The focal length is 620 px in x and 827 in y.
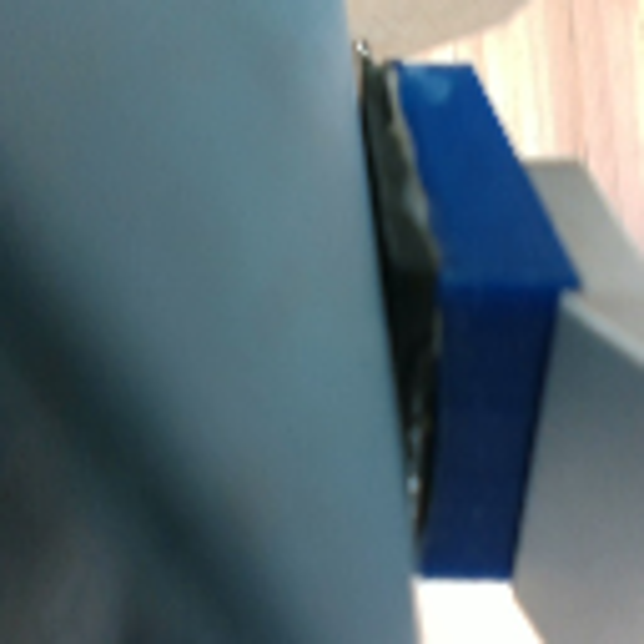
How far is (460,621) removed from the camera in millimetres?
670

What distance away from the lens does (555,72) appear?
2.150 feet

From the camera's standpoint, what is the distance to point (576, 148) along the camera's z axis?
2.173 feet

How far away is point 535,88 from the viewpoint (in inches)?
25.82

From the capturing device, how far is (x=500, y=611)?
669 mm

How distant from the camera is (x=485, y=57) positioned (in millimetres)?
651

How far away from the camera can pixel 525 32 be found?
2.136ft

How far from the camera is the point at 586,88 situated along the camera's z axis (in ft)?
2.158

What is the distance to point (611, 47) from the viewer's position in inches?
25.82
